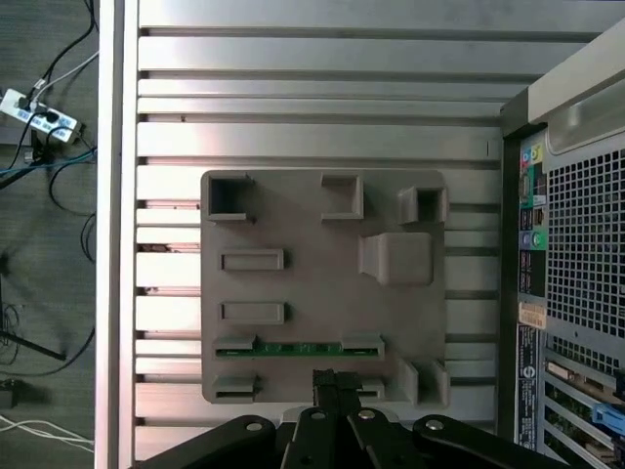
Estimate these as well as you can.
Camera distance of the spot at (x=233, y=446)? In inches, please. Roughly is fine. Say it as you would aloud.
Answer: Four inches.
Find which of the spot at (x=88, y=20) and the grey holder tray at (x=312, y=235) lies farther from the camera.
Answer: The spot at (x=88, y=20).
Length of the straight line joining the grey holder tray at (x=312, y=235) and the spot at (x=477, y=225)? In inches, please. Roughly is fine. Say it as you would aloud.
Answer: Six inches.
